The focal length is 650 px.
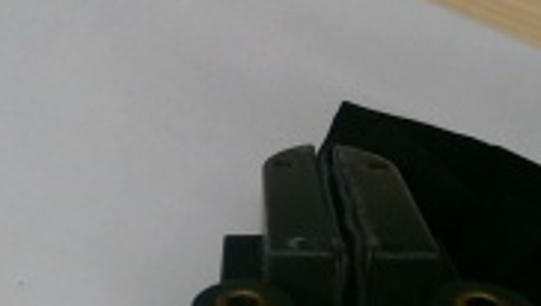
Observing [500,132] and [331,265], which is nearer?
[331,265]

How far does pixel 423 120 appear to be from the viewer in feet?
0.554

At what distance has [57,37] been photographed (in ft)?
0.639

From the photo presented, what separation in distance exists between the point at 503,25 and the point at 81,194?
0.141 metres

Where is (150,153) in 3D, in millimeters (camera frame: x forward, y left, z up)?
(172, 32, 0)

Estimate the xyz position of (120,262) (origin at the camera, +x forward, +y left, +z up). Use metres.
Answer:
(0.157, 0.037, -0.027)

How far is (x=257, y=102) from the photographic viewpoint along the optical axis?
0.176m

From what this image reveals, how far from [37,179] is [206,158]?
46 millimetres

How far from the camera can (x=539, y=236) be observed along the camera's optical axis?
0.152m

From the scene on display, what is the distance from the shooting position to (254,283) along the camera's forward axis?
0.248ft

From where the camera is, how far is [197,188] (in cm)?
16.5

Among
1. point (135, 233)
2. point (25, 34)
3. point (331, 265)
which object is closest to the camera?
point (331, 265)

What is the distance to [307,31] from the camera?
187 millimetres

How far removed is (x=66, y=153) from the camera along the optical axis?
17.5cm

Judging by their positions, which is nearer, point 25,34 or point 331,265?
point 331,265

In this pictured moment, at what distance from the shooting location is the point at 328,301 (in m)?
0.080

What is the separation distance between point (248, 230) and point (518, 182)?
67mm

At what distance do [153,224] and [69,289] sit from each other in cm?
2.5

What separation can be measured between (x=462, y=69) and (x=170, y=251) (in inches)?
3.58

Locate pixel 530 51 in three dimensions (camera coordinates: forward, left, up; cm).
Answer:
(17.6, -7.0, 2.7)

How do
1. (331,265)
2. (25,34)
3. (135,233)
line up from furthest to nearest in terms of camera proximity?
(25,34) → (135,233) → (331,265)

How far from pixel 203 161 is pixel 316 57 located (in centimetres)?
4.4
